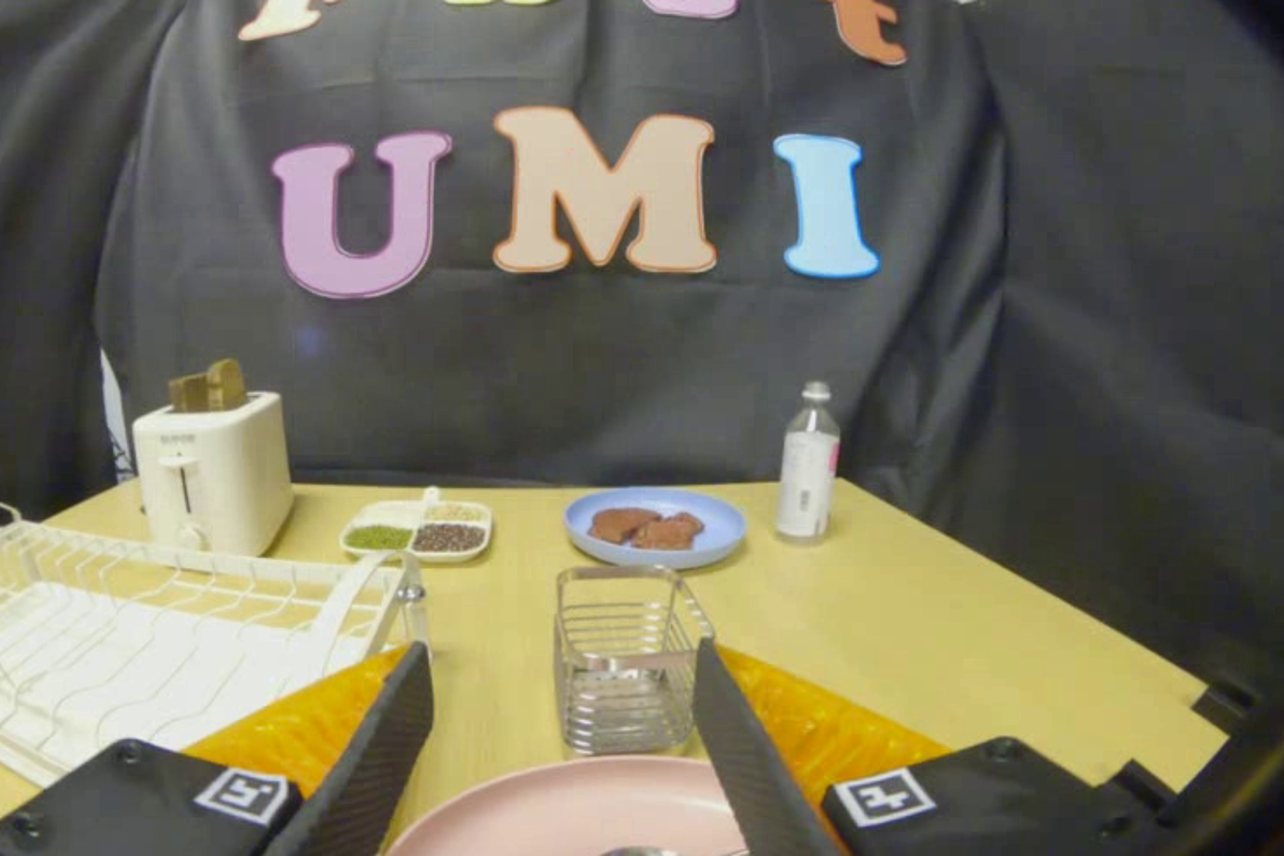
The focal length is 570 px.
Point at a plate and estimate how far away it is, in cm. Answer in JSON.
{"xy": [654, 497], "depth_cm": 71.1}
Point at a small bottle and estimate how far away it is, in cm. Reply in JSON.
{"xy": [809, 445], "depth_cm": 59.5}
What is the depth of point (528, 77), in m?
0.753
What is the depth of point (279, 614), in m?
0.397
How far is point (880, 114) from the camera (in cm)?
81.6
